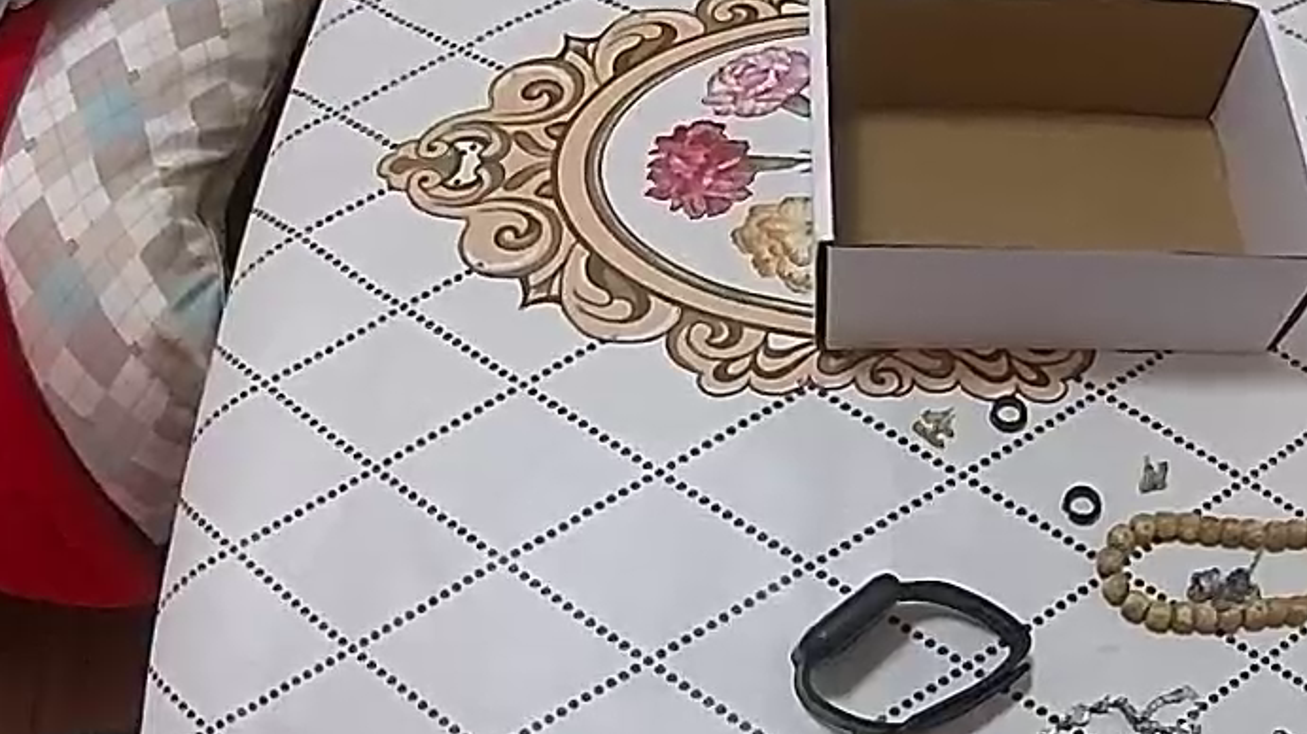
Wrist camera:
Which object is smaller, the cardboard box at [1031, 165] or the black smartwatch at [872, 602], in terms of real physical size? The black smartwatch.
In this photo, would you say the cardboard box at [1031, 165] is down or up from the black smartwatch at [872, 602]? Up.
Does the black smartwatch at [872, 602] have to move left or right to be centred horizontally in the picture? Left.
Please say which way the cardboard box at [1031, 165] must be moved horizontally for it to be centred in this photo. Left.
